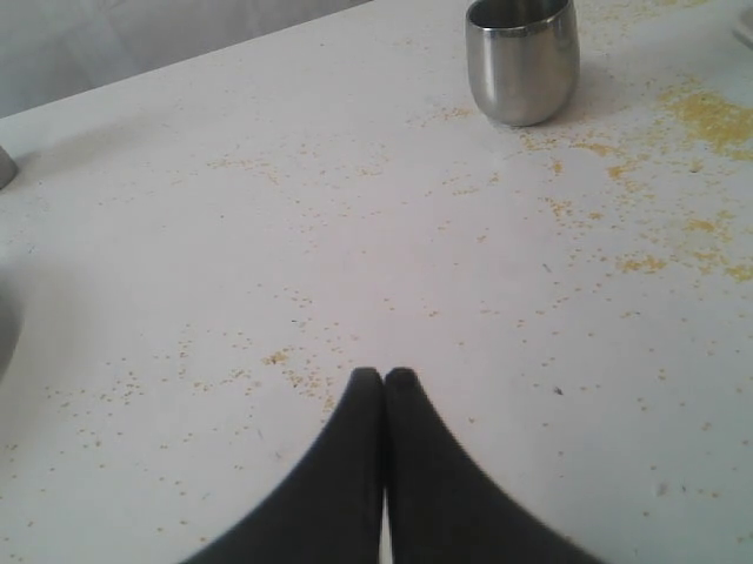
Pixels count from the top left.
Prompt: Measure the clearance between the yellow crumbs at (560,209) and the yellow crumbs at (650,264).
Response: ~4.8 centimeters.

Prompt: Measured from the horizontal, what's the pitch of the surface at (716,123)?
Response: ~2 degrees.

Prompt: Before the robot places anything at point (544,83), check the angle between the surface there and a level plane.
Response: ~88 degrees.

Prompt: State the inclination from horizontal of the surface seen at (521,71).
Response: ~86 degrees.

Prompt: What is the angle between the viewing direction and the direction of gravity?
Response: ~47 degrees.

